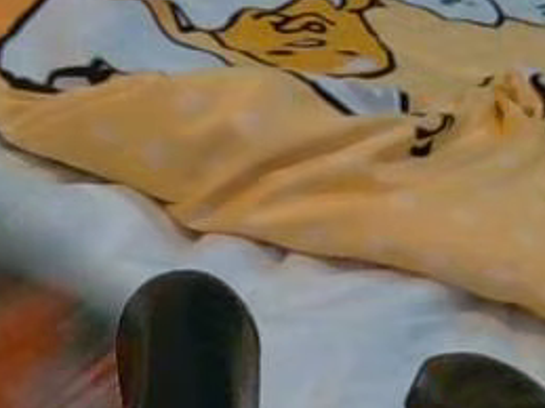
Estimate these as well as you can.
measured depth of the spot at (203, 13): 571 millimeters
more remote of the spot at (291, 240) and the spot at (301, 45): the spot at (301, 45)
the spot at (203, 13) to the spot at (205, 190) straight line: 227 millimeters
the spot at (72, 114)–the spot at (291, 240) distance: 117 millimeters
